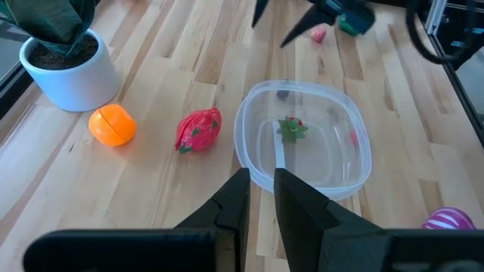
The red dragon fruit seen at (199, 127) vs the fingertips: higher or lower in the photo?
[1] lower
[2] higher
2
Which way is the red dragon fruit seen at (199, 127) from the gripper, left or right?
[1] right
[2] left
2
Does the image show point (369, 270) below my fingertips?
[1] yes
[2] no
1
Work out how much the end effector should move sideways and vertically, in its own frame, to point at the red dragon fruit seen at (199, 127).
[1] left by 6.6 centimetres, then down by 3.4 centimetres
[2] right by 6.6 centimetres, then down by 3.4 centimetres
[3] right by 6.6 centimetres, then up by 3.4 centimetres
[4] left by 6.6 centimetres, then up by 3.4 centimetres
1
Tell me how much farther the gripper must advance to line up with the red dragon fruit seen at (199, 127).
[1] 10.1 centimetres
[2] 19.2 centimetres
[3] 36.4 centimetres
2
